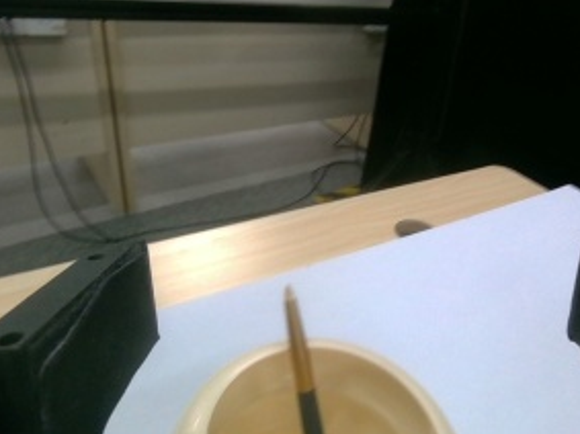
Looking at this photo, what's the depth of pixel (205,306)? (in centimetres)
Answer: ~31.8 centimeters.
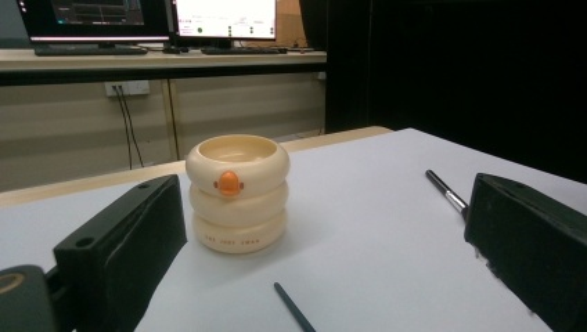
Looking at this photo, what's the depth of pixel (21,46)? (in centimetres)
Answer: ~161.0 centimeters.
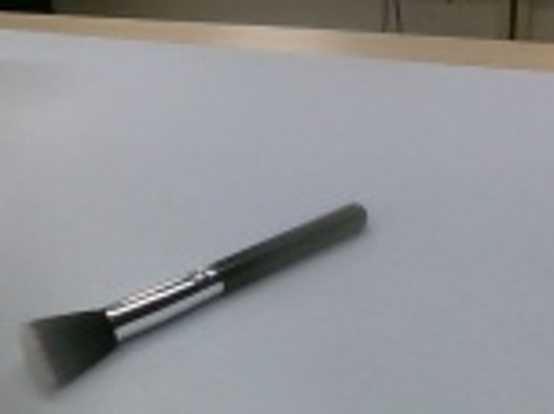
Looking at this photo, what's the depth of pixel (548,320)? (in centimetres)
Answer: ~27.8 centimeters.
